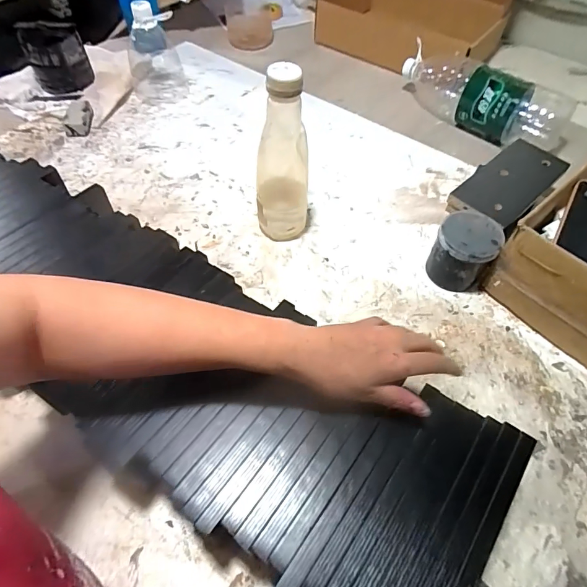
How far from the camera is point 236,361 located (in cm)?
31.7

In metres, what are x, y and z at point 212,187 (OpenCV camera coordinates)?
(-0.136, -0.173, 0.696)

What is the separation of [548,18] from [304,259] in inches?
36.18

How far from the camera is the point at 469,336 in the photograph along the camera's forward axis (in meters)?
0.53

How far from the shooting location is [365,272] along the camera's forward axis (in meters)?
0.59

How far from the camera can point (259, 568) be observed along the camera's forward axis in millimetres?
356

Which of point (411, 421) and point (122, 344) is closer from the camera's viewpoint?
point (122, 344)

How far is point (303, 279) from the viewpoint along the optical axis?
1.885 ft

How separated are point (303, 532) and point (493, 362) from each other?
341 mm

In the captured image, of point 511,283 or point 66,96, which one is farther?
point 66,96

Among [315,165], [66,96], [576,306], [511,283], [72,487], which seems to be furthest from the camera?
[66,96]

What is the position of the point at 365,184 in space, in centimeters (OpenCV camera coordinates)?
(12.6, -18.4, 71.5)

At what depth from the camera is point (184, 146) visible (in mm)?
764

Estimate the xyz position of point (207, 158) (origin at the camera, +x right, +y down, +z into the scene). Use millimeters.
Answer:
(-151, -233, 739)

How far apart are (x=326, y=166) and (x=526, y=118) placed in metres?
0.37

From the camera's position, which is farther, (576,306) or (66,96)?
(66,96)

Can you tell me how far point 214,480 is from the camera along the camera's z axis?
32.0 centimetres

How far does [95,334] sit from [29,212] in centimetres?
31.8

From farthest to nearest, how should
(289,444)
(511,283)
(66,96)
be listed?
(66,96)
(511,283)
(289,444)

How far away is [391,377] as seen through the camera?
337 mm

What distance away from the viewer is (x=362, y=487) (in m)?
0.32

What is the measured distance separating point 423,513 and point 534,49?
1.18 meters

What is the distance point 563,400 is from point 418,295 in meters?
0.22
